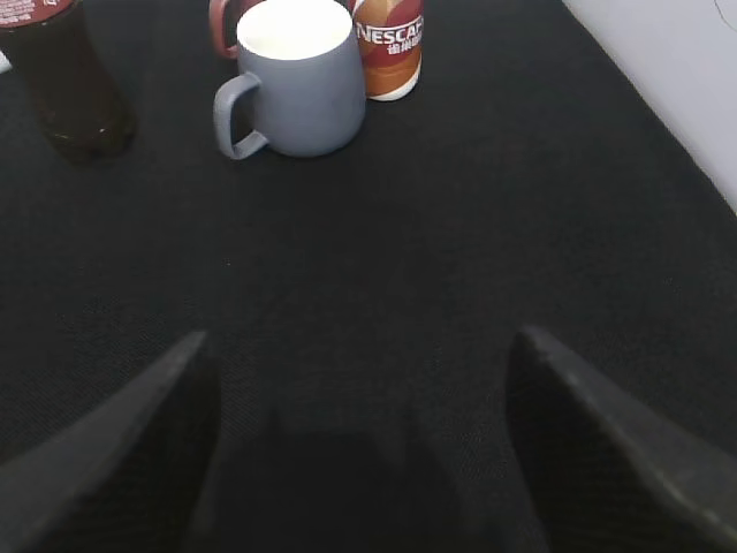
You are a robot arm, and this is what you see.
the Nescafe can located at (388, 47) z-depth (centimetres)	36.4
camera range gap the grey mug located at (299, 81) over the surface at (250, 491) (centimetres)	7.5
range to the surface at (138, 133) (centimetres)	37.8
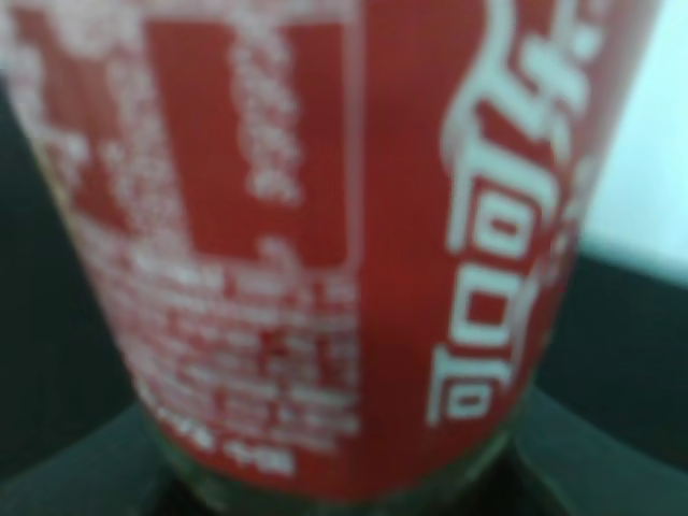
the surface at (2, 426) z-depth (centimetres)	18.8
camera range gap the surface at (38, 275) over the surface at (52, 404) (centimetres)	5.6
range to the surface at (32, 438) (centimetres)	18.8
